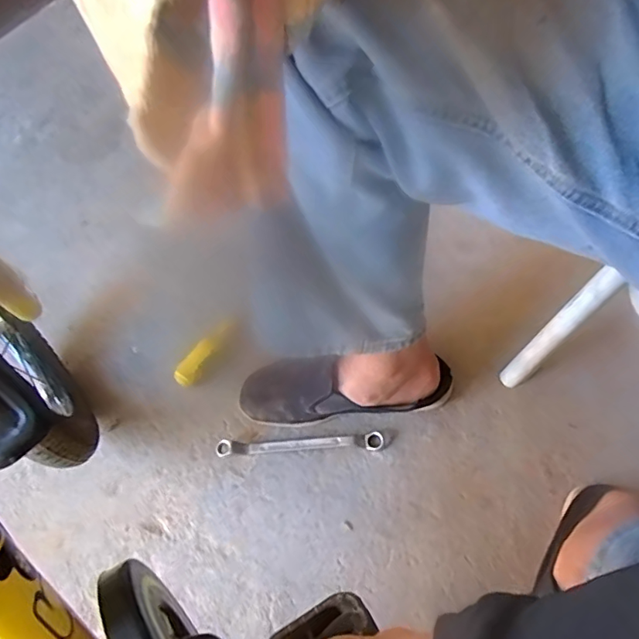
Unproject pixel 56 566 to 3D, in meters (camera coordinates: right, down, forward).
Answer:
(-0.283, 0.266, 0.535)

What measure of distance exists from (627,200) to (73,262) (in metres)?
0.750

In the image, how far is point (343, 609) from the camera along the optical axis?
395mm

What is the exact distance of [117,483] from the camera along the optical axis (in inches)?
23.22

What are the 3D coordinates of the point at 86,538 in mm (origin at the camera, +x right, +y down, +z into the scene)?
(-259, 243, 552)

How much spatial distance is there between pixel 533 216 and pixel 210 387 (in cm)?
44.3

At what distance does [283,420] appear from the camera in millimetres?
585

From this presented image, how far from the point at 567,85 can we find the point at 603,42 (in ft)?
0.104

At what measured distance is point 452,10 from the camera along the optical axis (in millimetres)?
256

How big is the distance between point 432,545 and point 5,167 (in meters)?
0.962

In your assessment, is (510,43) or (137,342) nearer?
(510,43)

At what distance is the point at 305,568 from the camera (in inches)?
20.74

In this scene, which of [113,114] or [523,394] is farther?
[113,114]

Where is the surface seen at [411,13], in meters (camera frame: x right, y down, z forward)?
(0.048, -0.159, 0.258)

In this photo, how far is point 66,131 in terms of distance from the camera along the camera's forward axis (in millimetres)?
956

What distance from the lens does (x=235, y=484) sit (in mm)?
577

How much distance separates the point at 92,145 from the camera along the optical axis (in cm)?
94.3

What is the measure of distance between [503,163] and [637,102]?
81 millimetres

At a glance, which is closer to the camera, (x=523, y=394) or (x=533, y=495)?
(x=533, y=495)

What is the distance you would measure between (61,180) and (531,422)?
0.857 metres

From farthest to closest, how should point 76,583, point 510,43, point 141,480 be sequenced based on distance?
point 141,480 > point 76,583 > point 510,43

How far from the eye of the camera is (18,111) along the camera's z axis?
3.247ft

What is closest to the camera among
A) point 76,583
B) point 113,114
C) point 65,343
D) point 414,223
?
point 414,223
